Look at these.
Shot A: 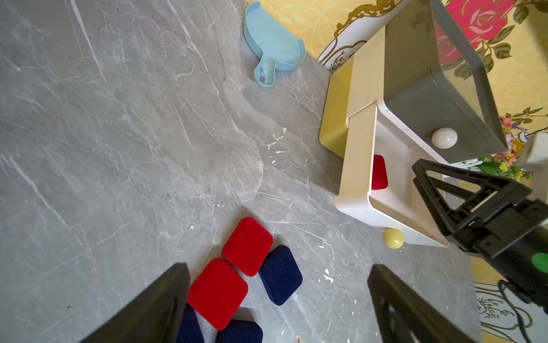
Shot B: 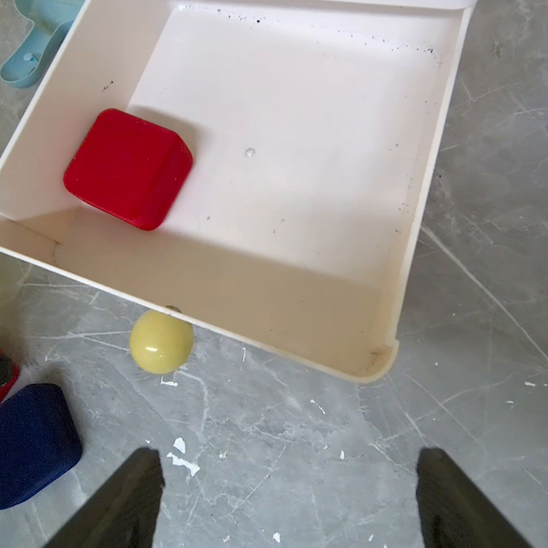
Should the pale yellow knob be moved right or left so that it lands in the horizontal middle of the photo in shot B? Right.
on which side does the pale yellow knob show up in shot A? Right.
